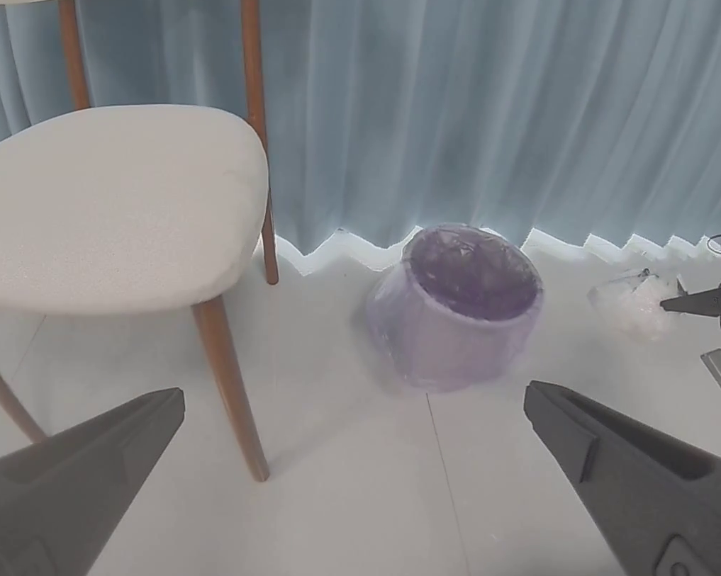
How much extra distance from the camera does the point at (x=539, y=201) have compared with the point at (x=330, y=146) in centimetres?
Answer:
15.3 cm
Give an estimate of the distance between the point at (x=465, y=192) and the point at (x=378, y=234). Use centimetres.
Answer:
24.1 cm
Could you check which is nearer to the camera, the point at (x=465, y=192) or the point at (x=74, y=156)?
Answer:
the point at (x=74, y=156)
Checking: how far is the point at (x=473, y=59) from the point at (x=225, y=23) in centimetres?
Answer:
50.6 cm
how far away is the point at (x=378, y=234) from the camera in this shot
Use centimetres.
Answer:
92.8 cm
